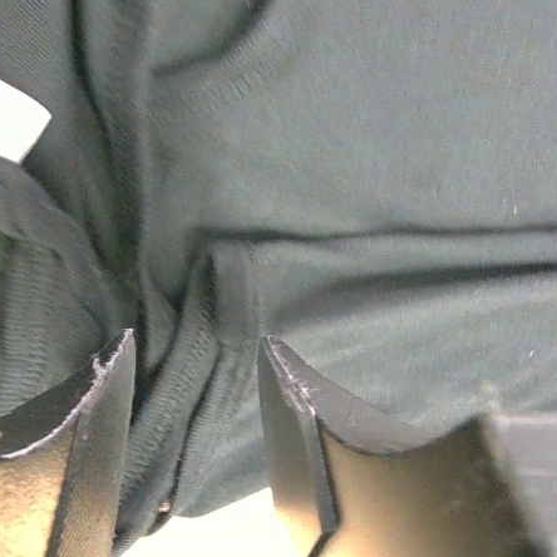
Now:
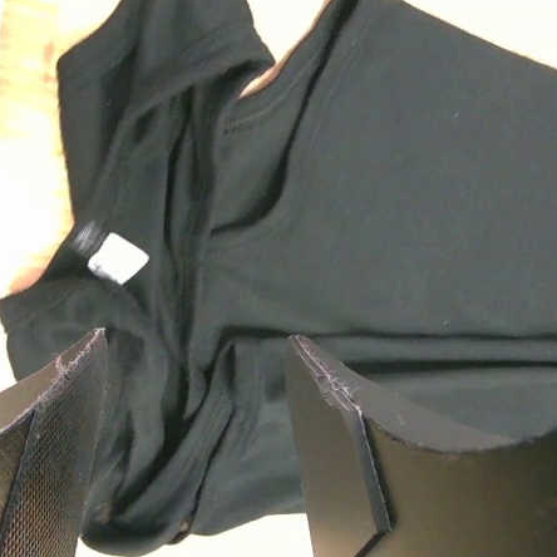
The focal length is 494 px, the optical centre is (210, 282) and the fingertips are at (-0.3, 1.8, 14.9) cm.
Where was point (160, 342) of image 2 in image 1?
[94, 255]
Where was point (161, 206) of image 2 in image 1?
[62, 17]
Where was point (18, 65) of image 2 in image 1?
out of view
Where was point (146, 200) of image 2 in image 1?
[30, 3]
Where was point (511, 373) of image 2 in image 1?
out of view
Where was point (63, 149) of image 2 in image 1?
out of view
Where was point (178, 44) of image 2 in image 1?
out of view
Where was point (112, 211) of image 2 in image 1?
out of view
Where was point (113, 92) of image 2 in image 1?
out of view
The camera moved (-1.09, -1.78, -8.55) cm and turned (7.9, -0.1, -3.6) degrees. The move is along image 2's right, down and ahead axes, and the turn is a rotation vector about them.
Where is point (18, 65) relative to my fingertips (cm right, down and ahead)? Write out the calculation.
Match in image 1: out of view, so can't triangulate
Estimated depth ≈ 19.1 cm
Right of the camera = (x - centre x) · depth / focal length = (18 - 210) · 19.1 / 494 = -7.4 cm
Down from the camera = (y - centre y) · depth / focal length = (65 - 282) · 19.1 / 494 = -8.4 cm
From the fingertips = (right, down, depth) - fingertips = (-7.4, -8.4, 19.1) - (-0.3, 1.8, 14.9) = (-7.1, -10.2, 4.2) cm
Between the fingers? no
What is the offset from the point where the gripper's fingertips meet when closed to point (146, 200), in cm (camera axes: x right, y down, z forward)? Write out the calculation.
Match in image 1: (30, 3)
Lens distortion: small
Without the rotation = (30, 3) rotated by (-7.9, 0.1, 3.6) degrees = (57, 77)
Shift in y = 77 - 200 = -123 px
Pixels from centre = 77 - 282 = -205 px
Depth = (focal length · move down - pixels from centre · move ahead) / shift = (494 · (-1.78) - (-205) · (-8.55)) / (-123) = (-879.32 - 1752.75) / (-123) = -2632.07 / (-123) = 21.4 cm
Right of the camera = (x - centre x) · depth / focal length = (146 - 210) · 21.4 / 494 = -2.8 cm
Down from the camera = (y - centre y) · depth / focal length = (200 - 282) · 21.4 / 494 = -3.6 cm
From the fingertips = (right, down, depth) - fingertips = (-2.8, -3.6, 21.4) - (-0.3, 1.8, 14.9) = (-2.5, -5.4, 6.5) cm
Between the fingers? no
